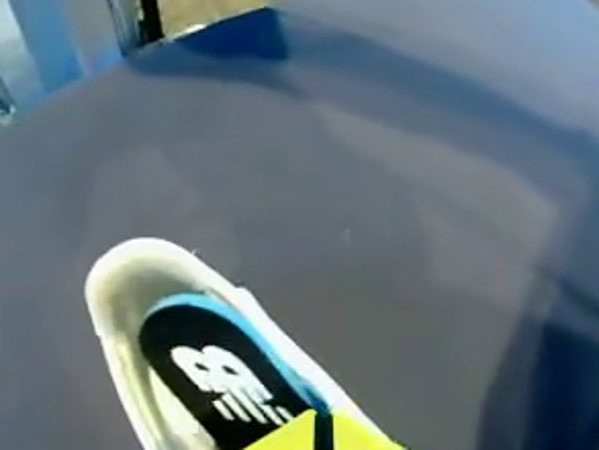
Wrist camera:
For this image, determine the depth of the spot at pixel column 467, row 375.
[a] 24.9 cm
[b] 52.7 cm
a
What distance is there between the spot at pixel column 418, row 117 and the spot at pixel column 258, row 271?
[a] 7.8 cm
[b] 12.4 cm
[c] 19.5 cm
c
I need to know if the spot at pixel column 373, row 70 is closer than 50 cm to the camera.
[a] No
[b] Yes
b
